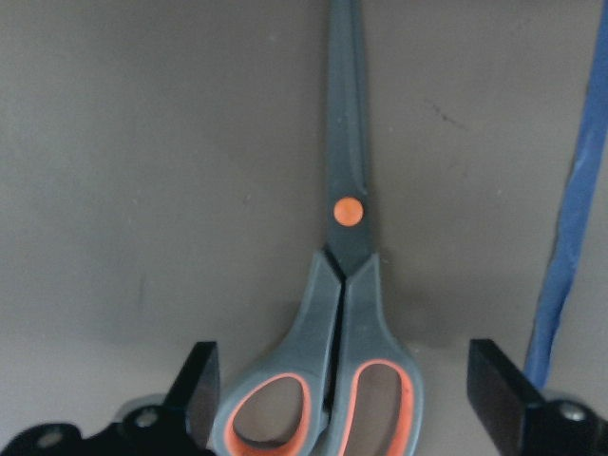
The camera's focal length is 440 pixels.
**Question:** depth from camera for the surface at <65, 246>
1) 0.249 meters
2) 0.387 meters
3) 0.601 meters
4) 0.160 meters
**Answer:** 4)

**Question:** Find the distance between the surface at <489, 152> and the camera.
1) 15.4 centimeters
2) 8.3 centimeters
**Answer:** 1)

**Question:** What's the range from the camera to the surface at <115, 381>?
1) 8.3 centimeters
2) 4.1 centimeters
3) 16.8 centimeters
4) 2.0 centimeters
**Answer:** 3)

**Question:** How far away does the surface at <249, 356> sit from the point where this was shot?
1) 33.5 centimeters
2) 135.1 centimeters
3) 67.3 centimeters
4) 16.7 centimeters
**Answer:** 4)

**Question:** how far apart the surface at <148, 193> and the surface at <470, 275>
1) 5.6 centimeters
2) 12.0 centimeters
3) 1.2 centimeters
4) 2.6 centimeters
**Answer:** 2)

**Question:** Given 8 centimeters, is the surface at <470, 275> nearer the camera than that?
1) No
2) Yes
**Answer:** 1)

